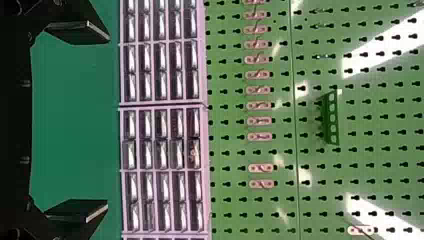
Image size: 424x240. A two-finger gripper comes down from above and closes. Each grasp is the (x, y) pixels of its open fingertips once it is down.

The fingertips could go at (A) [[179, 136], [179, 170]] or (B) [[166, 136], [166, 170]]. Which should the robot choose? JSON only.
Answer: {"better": "A", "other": "misses"}

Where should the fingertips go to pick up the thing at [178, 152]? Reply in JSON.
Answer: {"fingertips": [[177, 136], [179, 170]]}

